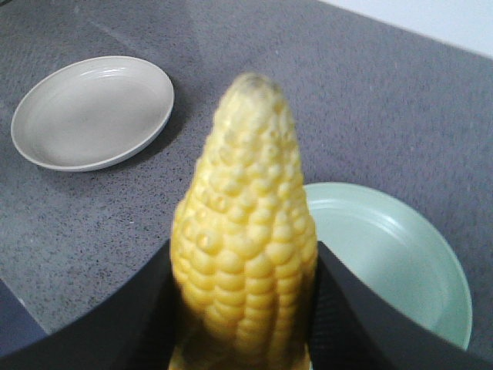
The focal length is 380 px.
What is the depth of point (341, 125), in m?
0.450
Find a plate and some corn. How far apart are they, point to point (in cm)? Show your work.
Plate: at (389, 246), depth: about 34.8 cm
Corn: at (243, 237), depth: about 8.5 cm
Difference in the image plane: about 14.1 cm
Depth difference = 34.8 - 8.5 = 26.3 cm
Straight-line distance = sqrt(difference in the image plane^2 + depth difference^2) = sqrt(14.1^2 + 26.3^2) = 29.8 cm
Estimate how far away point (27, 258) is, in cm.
37.9
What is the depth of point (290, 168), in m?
0.088
